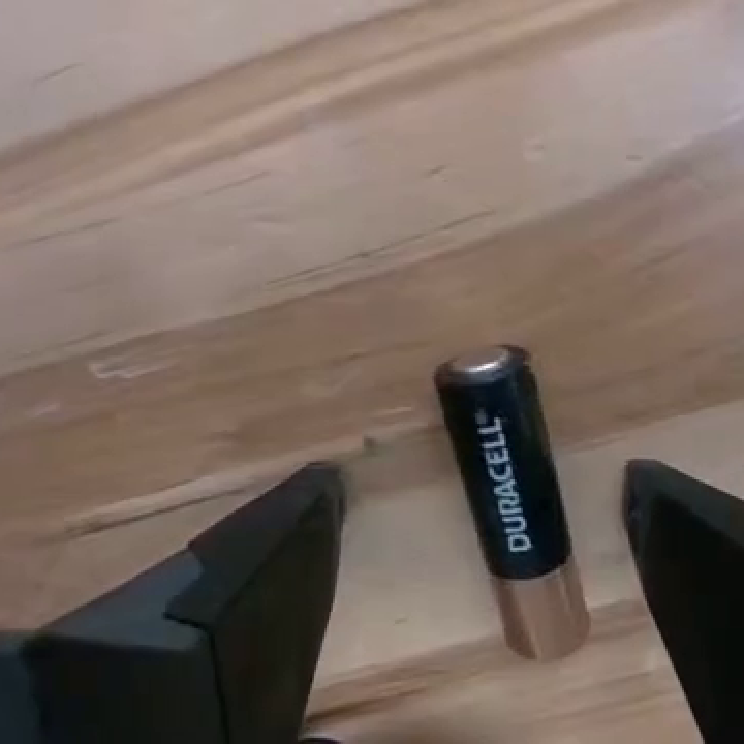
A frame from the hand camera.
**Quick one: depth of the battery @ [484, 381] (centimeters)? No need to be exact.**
9 cm

